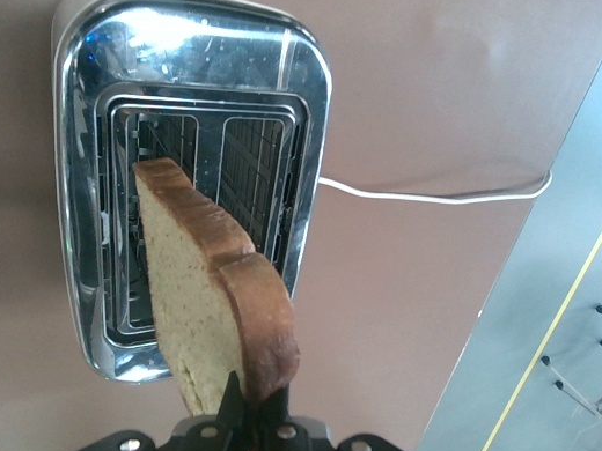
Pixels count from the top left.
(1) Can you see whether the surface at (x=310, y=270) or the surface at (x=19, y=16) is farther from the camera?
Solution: The surface at (x=310, y=270).
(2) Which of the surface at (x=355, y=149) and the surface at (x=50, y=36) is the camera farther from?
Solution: The surface at (x=355, y=149).
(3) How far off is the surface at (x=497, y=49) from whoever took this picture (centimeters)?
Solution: 55.5 cm.
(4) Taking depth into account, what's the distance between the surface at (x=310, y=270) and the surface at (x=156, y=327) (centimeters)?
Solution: 34.3 cm.
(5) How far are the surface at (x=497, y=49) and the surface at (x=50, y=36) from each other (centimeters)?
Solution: 48.8 cm.
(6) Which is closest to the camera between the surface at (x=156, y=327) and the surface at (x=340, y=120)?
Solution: The surface at (x=156, y=327).
